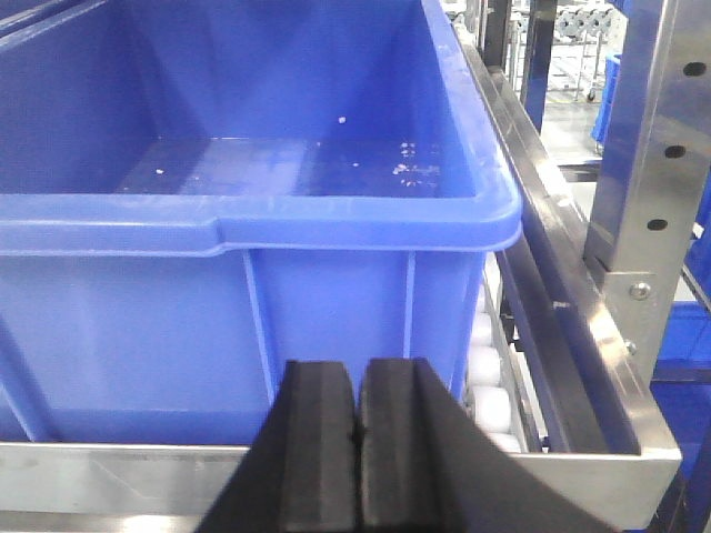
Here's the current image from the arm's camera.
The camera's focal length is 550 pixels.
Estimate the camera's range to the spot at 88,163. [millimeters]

526 mm

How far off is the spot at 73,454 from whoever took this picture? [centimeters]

29 cm

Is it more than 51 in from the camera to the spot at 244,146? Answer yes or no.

No

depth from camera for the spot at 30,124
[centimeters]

44 cm

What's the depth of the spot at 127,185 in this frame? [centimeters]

58 cm

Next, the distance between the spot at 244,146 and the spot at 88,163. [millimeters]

189 mm

